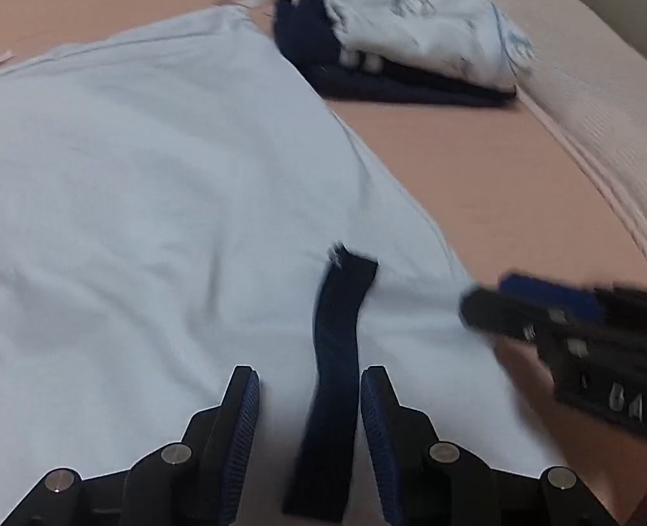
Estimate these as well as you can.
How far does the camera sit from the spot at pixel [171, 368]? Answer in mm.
135 mm
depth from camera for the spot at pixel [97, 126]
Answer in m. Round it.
0.20 m
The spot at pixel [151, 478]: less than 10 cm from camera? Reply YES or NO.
YES
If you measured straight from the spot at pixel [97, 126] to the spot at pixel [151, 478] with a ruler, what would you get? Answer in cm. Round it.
22 cm
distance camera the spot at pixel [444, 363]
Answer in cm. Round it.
15 cm
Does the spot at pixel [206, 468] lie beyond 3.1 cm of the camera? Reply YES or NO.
YES
